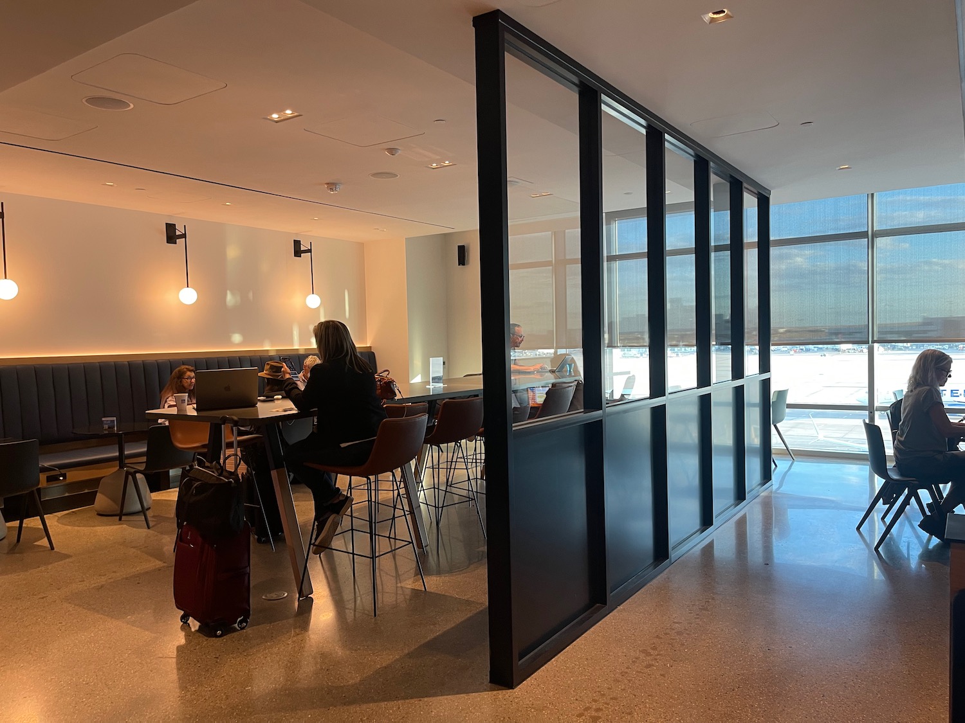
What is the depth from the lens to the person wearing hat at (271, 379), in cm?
450.8
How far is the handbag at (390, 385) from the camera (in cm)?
504.3
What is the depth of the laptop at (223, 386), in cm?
400.8
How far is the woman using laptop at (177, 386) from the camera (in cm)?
594.1
